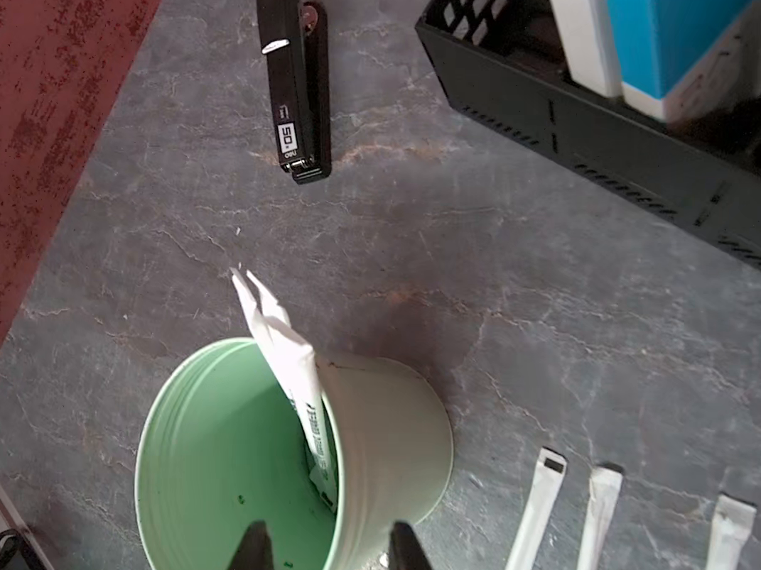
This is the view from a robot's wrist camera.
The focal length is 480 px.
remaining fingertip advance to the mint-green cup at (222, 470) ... 4.8 in
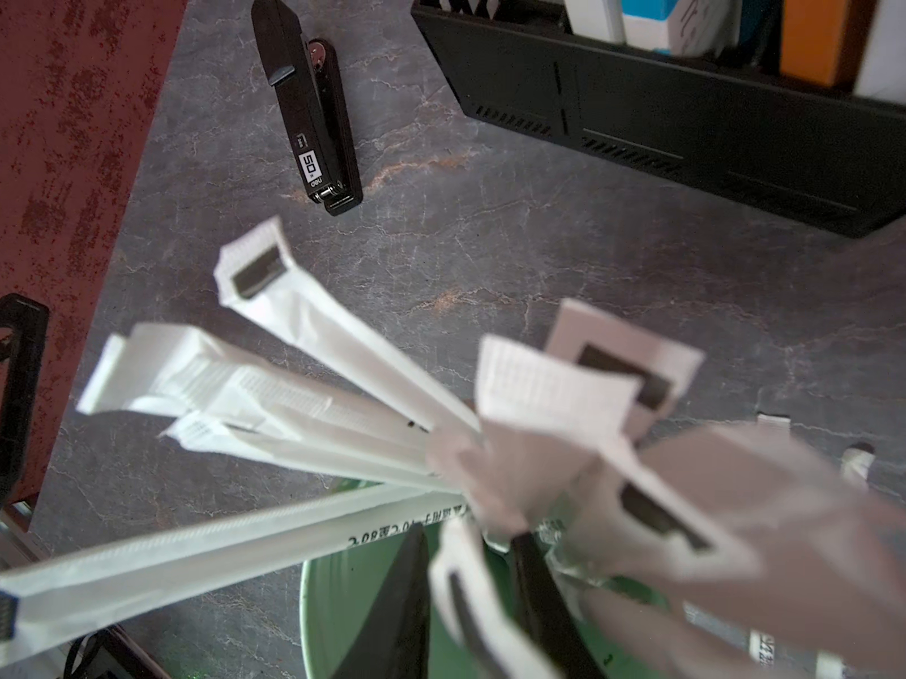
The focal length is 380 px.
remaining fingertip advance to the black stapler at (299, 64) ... 10.7 in
